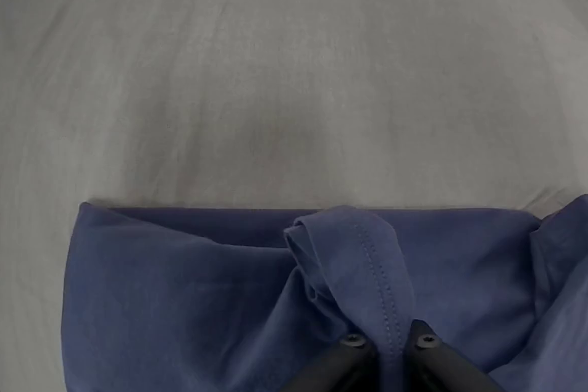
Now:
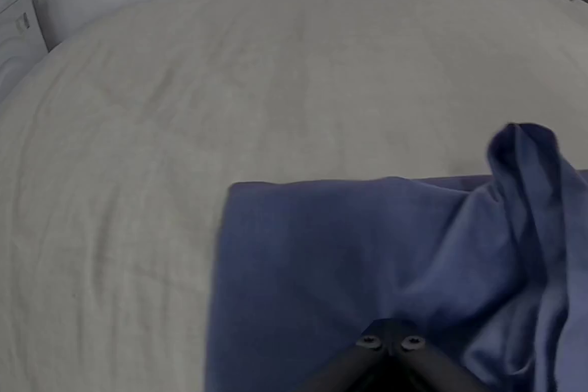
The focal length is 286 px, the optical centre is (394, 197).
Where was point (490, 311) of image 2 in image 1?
hidden
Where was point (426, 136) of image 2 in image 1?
[303, 136]
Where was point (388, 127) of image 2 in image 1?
[258, 118]
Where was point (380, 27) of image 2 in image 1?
out of view
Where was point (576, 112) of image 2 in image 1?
[516, 118]
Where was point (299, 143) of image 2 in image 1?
[152, 136]
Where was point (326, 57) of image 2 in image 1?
out of view
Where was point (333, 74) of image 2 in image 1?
[221, 26]
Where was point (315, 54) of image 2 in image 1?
out of view
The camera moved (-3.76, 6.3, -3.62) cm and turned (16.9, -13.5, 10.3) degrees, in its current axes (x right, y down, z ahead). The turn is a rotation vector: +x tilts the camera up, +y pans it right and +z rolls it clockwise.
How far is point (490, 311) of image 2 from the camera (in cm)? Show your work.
In image 1: hidden, so can't triangulate
Depth by eye ≈ 12.2 cm
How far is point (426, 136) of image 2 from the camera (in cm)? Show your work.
In image 1: (303, 136)
Lens distortion: small
With the camera's turn undone = (303, 136) rotated by (-16.9, 13.5, -10.3) degrees = (373, 232)
Disparity in y = 232 − 136 = 96 px
Pixels from centre = 232 − 197 = 35 px
Depth = (focal length × move down − pixels from centre × move ahead) / disparity = (286 × 6.3 − 35 × (-3.62)) / 96 = (1801.8 − (-126.7)) / 96 = 1928.5 / 96 = 20.1 cm
